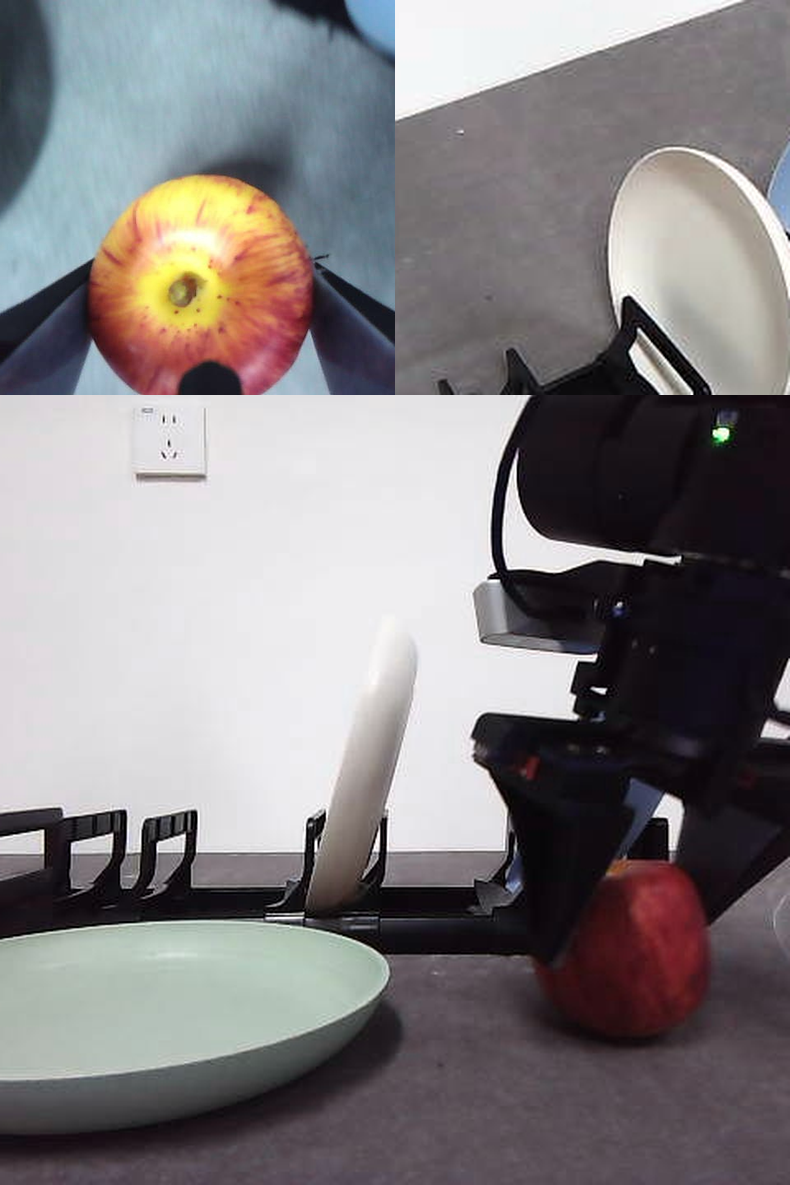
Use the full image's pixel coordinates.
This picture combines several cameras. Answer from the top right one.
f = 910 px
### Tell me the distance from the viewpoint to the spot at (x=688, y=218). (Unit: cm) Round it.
It's about 62 cm away.

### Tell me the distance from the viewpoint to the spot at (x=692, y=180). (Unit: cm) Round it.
It's about 60 cm away.

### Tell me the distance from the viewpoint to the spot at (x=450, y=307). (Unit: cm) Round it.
It's about 75 cm away.

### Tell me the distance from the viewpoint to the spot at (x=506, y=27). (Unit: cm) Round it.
It's about 97 cm away.

